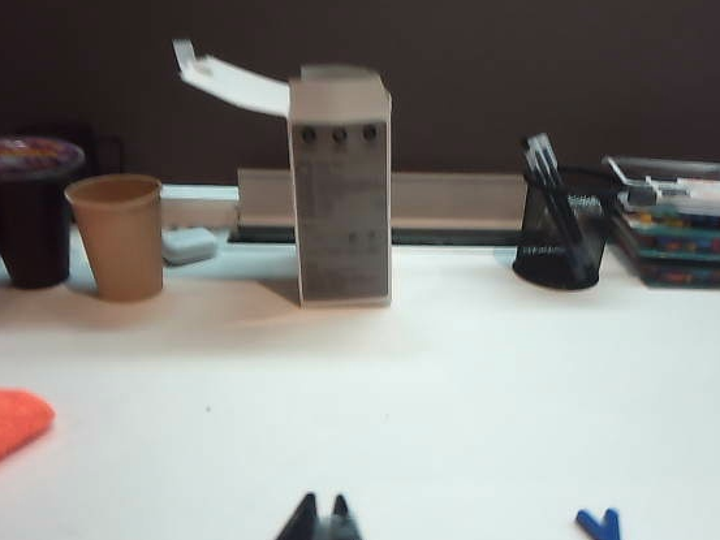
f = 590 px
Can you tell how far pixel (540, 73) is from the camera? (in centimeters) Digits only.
68.6
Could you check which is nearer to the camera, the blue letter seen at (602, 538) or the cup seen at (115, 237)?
blue letter
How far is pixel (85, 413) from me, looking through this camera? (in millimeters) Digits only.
386
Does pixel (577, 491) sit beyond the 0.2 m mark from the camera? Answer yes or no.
yes
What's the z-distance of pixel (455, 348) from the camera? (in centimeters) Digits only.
46.3
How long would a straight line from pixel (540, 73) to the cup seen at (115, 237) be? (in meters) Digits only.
0.497
